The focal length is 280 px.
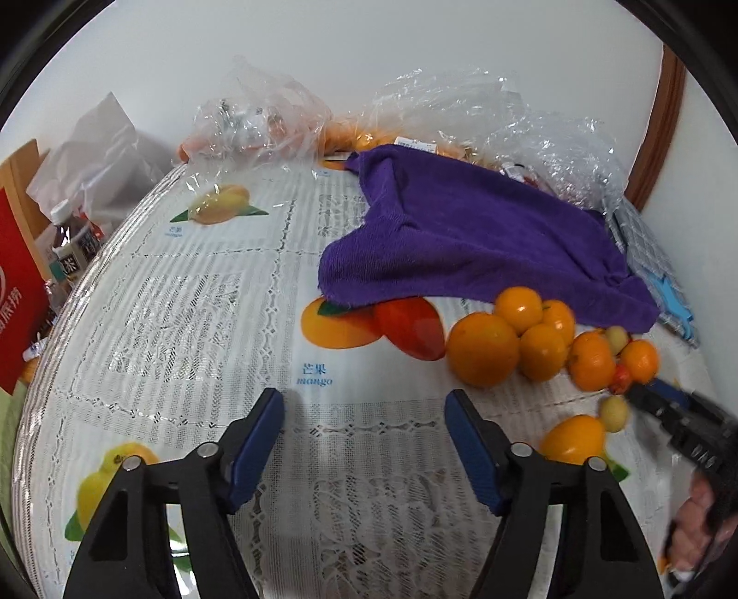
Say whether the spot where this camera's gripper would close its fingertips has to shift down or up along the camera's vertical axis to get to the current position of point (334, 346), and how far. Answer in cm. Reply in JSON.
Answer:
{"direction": "up", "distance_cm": 2.1}

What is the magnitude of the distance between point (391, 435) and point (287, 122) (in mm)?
320

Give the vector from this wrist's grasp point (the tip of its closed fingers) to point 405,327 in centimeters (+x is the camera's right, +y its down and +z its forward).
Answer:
(2.4, -3.0, 3.1)

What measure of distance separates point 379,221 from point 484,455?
135 millimetres

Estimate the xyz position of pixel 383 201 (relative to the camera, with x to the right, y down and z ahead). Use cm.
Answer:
(1.4, -8.5, 19.1)

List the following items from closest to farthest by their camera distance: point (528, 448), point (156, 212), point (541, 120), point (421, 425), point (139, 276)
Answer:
point (528, 448) → point (421, 425) → point (139, 276) → point (156, 212) → point (541, 120)

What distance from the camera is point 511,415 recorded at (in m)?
0.14

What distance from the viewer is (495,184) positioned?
0.31 metres

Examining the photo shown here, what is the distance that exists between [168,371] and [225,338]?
0.04 meters

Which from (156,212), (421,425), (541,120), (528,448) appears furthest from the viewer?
(541,120)

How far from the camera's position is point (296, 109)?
25.8 centimetres

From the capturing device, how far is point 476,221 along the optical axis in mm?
260

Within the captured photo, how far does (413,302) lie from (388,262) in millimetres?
32

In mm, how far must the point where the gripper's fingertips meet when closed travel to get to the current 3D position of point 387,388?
12

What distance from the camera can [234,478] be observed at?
0.207 feet

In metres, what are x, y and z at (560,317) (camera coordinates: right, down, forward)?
(0.130, -0.001, 0.156)

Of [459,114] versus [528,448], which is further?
[459,114]

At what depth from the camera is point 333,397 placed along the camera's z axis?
0.421ft

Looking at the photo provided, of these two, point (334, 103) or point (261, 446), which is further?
point (334, 103)

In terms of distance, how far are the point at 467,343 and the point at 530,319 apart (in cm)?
5.6

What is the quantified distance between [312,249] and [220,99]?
252 millimetres

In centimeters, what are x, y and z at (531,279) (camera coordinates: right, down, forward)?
(11.5, -2.8, 17.1)

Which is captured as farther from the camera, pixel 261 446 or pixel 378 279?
pixel 378 279

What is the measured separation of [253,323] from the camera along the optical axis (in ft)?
0.48

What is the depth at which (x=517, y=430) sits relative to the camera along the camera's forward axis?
12.9 centimetres

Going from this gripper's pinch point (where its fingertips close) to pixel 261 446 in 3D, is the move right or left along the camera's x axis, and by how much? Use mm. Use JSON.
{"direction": "left", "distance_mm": 35}

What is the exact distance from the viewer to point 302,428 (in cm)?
11.6
